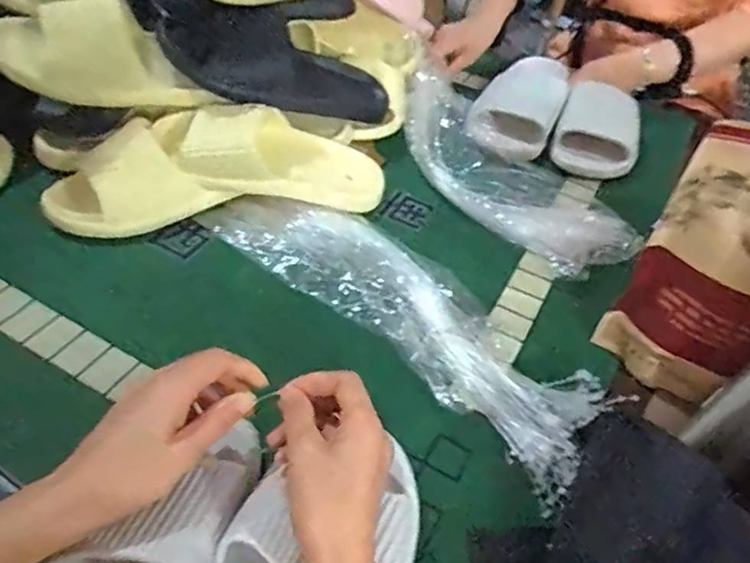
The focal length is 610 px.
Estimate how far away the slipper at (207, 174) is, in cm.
64.5
